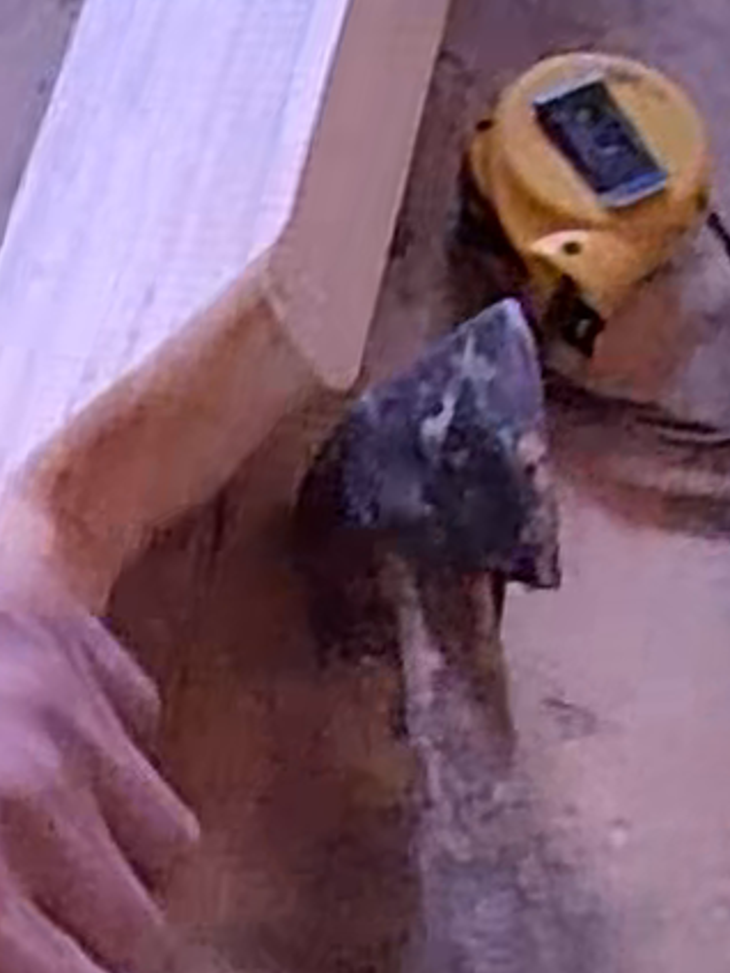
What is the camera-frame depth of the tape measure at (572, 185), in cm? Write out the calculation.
Edge pixels: (697, 107), (525, 300)
True size parallel to the image plane: about 6.2 cm
Size in pixels = sqrt((697 - 525)^2 + (300 - 107)^2) = 259 px
Focal length: about 1810 px
Depth = focal length * true size / size in pixels = 1810 * 6.2 / 259 = 43.3 cm
